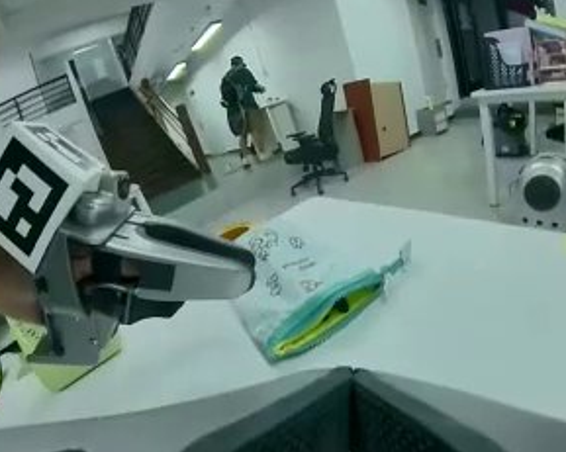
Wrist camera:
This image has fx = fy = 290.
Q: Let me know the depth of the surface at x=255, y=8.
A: Estimated at 4.1 m.
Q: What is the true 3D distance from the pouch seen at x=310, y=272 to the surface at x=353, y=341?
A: roughly 0.1 m
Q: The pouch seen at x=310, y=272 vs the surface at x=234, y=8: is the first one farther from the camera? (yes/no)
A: No.
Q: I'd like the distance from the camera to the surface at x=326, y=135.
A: I'd say 3.1 m.
